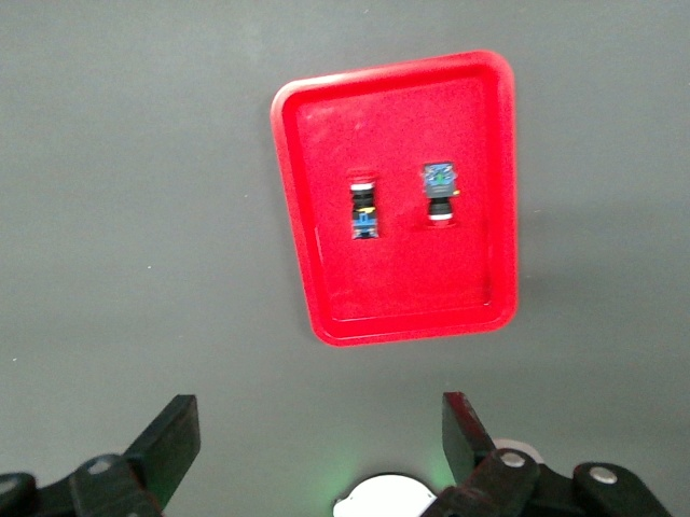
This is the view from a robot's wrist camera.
1. Which ways, and how much each, should the gripper shift so its fingertips land on the red tray at 423,280? Report lengths in cm.
right: 10.8 cm, up: 0.5 cm and forward: 38.8 cm
